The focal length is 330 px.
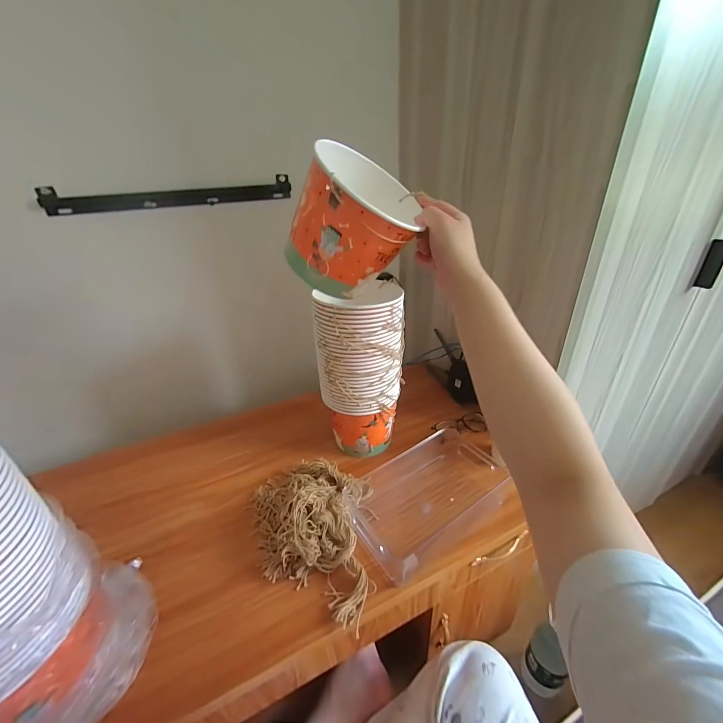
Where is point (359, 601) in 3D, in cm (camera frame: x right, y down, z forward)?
(-0.3, 34.1, 46.2)

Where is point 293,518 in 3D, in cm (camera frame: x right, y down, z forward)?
(-11.1, 25.4, 52.8)

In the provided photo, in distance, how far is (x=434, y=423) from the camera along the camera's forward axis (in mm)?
766

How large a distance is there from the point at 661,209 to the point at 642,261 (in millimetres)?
84

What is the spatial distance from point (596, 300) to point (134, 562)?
89.9 centimetres

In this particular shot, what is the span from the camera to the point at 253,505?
611 mm

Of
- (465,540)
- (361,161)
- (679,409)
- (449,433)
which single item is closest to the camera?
(361,161)

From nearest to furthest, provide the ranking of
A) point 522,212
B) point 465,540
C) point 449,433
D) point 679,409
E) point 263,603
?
1. point 263,603
2. point 465,540
3. point 522,212
4. point 449,433
5. point 679,409

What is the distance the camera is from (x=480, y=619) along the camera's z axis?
2.456ft

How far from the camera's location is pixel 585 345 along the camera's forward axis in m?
0.63

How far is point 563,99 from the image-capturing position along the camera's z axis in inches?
19.85

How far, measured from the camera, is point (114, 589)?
460 millimetres

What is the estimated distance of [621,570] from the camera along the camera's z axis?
22.8 cm

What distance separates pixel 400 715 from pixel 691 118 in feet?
3.29

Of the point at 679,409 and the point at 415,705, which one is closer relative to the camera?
the point at 415,705

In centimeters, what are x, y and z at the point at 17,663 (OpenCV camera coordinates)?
(-31.3, 27.6, 29.7)

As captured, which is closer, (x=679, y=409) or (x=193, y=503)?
(x=193, y=503)

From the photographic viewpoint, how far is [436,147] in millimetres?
769

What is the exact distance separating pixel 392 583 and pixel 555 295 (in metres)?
0.54

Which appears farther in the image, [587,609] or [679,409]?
[679,409]

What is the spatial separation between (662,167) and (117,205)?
1.03 meters

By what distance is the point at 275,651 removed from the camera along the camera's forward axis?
44.4 cm

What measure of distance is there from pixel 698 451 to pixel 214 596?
5.328 feet
